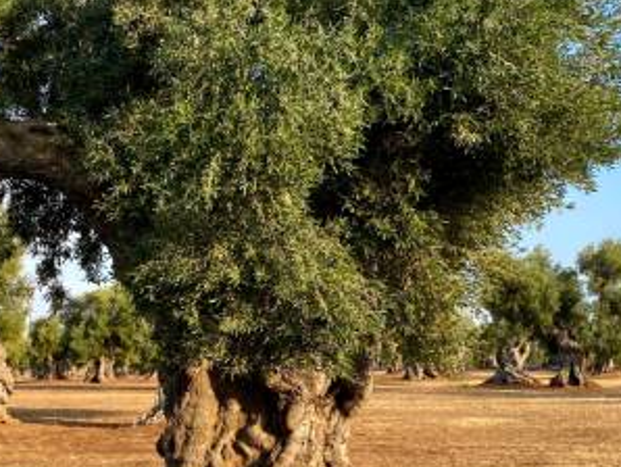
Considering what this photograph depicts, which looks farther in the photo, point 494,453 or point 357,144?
point 494,453

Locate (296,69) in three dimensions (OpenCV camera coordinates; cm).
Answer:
(-17, -185, 994)

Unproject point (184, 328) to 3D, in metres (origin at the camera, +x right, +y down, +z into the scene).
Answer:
(-1.67, 1.25, 11.14)

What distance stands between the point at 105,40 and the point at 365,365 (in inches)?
256

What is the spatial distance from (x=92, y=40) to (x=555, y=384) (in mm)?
69529

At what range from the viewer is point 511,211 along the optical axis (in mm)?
12555

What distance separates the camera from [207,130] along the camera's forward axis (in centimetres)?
1012

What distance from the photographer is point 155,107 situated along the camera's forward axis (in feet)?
35.2

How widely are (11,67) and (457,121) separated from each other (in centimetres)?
761

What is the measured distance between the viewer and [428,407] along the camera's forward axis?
168 feet

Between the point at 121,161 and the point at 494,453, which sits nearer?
the point at 121,161

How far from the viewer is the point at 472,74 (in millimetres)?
10818

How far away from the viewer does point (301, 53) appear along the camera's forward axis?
398 inches

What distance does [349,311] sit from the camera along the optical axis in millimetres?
10348

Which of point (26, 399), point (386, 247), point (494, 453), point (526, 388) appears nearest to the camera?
point (386, 247)

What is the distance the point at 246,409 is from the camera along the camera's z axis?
13749 mm

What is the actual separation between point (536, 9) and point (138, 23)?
5.27m

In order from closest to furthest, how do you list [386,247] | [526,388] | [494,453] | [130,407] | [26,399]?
[386,247], [494,453], [130,407], [26,399], [526,388]

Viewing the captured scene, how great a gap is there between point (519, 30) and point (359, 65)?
6.53 ft

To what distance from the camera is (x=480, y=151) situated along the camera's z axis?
1161cm

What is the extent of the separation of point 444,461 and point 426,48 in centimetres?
1665

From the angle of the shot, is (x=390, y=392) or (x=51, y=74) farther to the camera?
(x=390, y=392)

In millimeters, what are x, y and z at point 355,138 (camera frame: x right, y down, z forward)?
(520, -1135, 10622)
